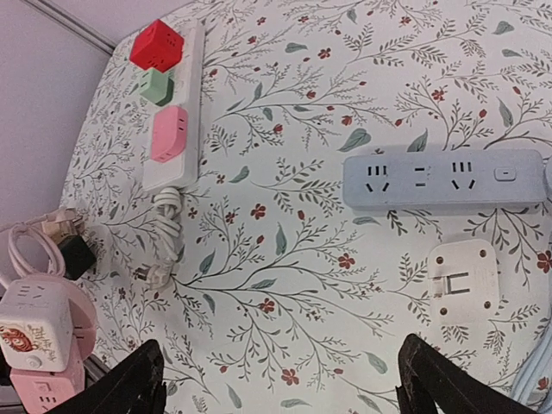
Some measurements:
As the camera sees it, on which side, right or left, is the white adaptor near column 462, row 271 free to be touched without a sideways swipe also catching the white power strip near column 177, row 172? right
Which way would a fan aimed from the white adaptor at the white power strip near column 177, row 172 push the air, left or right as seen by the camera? left
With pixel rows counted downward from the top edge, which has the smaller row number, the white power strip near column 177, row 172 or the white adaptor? the white power strip
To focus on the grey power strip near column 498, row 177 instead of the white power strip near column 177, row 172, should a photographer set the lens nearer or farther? nearer
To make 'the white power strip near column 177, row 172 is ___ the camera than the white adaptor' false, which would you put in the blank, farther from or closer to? closer to
